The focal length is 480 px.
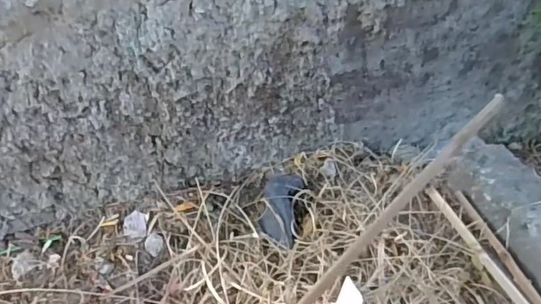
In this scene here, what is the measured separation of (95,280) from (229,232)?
304mm

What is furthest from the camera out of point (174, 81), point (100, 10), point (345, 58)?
point (345, 58)

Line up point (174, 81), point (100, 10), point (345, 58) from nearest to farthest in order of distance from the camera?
point (100, 10), point (174, 81), point (345, 58)

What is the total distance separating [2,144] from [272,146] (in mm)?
603

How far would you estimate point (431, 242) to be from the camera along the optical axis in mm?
1075

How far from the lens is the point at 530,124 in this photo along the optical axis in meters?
1.56

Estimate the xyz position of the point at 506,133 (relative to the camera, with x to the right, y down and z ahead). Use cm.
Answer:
(77.2, -6.1, 153.8)

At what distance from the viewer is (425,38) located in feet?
4.00

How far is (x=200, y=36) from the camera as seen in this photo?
100.1cm

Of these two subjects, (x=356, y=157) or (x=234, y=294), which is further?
(x=356, y=157)

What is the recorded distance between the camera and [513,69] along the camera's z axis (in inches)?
55.24

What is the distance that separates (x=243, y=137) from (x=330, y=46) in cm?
30.4

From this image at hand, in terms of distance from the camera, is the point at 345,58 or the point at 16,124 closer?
the point at 16,124

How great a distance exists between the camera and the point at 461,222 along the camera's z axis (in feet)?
3.50

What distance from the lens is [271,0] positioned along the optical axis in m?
1.01

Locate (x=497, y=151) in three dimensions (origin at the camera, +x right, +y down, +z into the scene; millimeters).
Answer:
(572, -1, 1180)

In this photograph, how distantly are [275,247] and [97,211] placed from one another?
0.43 meters

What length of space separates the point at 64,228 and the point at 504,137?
4.380ft

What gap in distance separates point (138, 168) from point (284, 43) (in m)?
0.45

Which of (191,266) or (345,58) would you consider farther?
(345,58)

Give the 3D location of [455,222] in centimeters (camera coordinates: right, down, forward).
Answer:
(42.4, 16.1, 107.3)

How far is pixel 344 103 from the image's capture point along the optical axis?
124.8 cm

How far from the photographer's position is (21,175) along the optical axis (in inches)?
41.51
